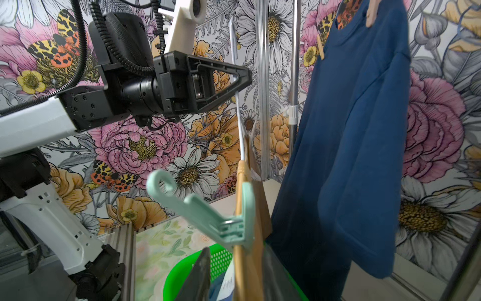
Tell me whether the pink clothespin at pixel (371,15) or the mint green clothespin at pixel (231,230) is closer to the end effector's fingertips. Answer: mint green clothespin
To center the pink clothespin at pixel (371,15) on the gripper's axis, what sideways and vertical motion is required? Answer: right: 15.3 cm, up: 13.8 cm
